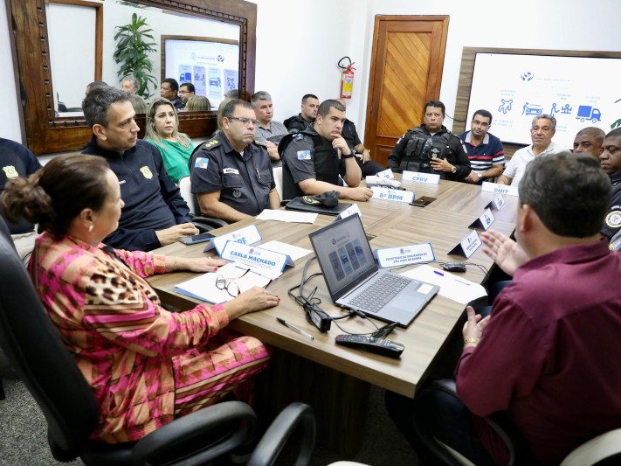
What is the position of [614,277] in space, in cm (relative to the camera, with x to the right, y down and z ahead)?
(65, 10, 97)

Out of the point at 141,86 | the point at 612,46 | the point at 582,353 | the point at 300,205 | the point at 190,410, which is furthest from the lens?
the point at 612,46

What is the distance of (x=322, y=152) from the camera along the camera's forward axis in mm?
3373

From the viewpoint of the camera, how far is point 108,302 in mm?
1036

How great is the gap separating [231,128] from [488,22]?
4125mm

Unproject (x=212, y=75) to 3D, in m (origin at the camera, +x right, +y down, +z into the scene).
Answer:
(-0.92, -1.47, 4.28)

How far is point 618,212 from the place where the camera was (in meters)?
2.34

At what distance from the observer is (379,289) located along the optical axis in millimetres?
1573

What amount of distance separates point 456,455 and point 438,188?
8.35ft

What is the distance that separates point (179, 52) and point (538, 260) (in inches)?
144

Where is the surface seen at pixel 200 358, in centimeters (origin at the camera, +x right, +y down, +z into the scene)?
(-31, 36, 130)

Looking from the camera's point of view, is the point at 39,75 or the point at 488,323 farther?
the point at 39,75

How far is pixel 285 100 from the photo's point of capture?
17.2 ft

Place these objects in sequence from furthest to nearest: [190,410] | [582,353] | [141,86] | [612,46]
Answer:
[612,46] → [141,86] → [190,410] → [582,353]

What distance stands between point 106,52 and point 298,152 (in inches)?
61.8

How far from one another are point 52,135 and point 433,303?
262cm

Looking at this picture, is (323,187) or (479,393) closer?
(479,393)

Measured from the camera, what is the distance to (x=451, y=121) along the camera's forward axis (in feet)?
18.9

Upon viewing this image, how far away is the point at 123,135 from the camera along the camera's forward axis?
2217mm

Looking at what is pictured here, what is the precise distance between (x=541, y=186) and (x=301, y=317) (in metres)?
0.75

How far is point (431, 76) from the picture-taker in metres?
5.77

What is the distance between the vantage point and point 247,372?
52.4 inches
